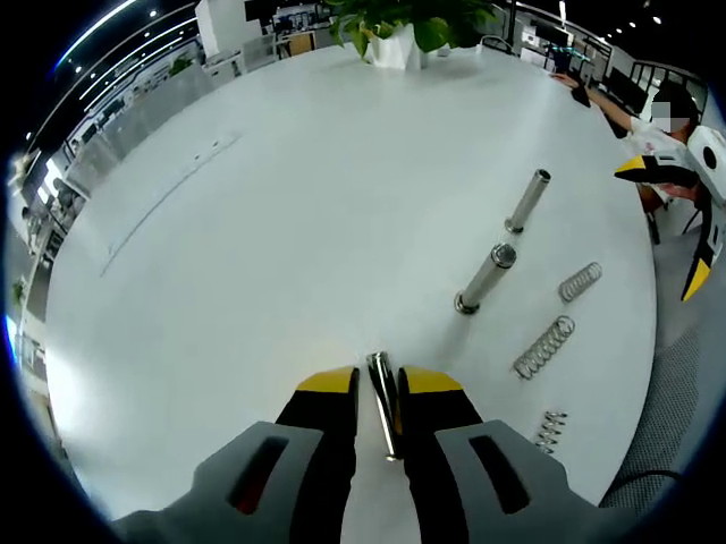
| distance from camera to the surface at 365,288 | 153 mm. |
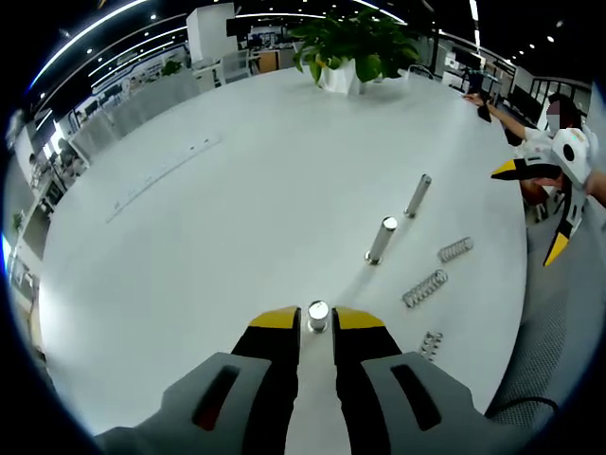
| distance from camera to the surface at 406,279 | 176 mm. |
